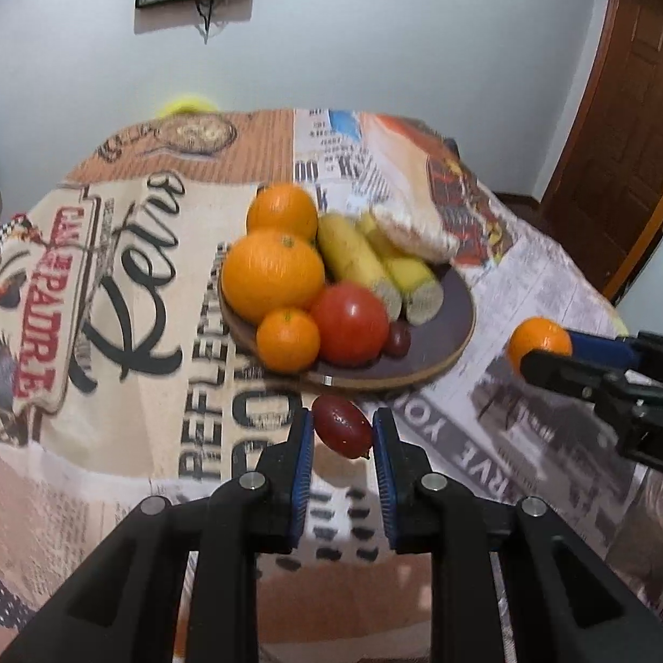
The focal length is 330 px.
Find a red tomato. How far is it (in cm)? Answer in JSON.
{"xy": [349, 314], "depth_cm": 18.3}
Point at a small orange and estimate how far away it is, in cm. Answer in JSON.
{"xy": [289, 338], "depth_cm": 16.5}
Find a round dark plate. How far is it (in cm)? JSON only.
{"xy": [439, 343], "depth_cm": 22.2}
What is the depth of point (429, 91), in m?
1.16
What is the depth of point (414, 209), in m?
0.35
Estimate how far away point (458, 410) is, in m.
0.20
